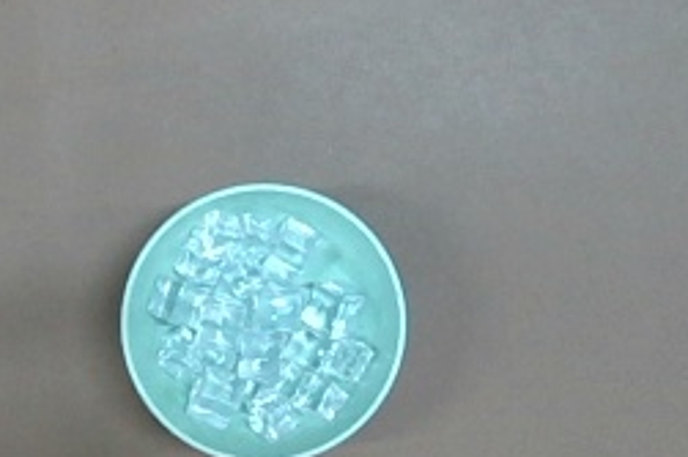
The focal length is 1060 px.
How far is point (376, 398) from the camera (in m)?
0.507
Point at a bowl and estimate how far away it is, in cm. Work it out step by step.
Pixel: (352, 255)
Endpoints: (121, 324), (407, 324)
Apparent span = 407 - 121 = 286 px
Physical span ≈ 13.7 cm
Depth = focal length × physical span / apparent span = 1060 × 13.7 / 286 = 50.8 cm
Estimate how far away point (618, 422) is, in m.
0.558
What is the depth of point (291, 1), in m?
0.532
